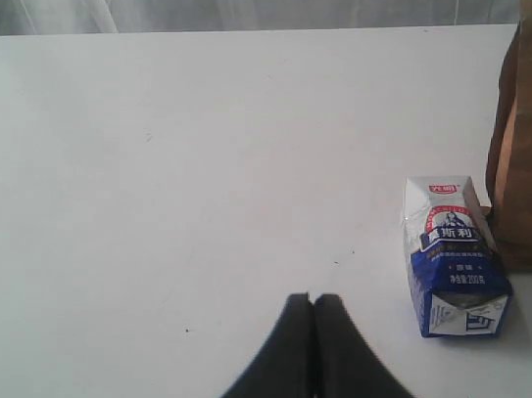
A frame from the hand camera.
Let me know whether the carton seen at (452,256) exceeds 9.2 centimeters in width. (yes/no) No
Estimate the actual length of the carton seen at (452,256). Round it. Approx. 11 centimeters
